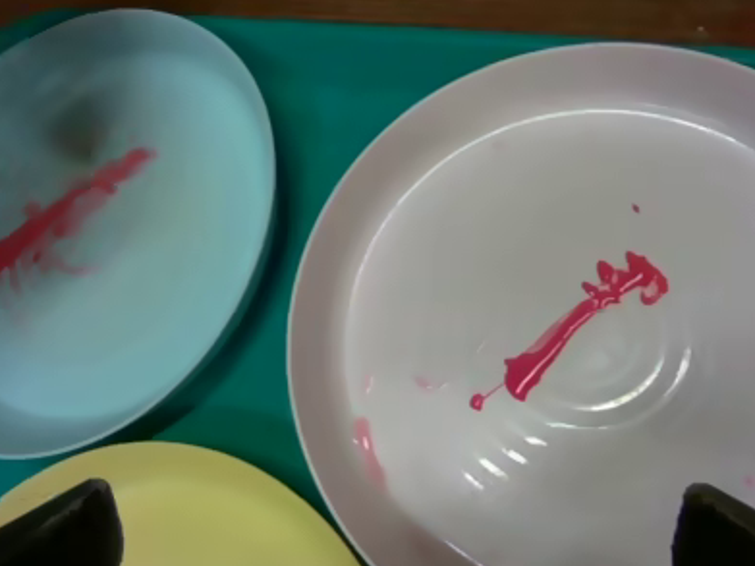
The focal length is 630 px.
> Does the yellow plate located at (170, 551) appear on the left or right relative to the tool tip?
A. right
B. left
B. left
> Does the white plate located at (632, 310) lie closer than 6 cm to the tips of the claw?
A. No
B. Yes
A. No
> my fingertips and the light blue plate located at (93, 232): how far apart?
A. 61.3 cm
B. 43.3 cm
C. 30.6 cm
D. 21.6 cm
D. 21.6 cm
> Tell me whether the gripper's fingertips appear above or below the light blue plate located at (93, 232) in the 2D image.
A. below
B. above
A. below
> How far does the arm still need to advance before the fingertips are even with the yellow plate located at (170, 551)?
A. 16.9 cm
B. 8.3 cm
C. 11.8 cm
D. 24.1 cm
B. 8.3 cm
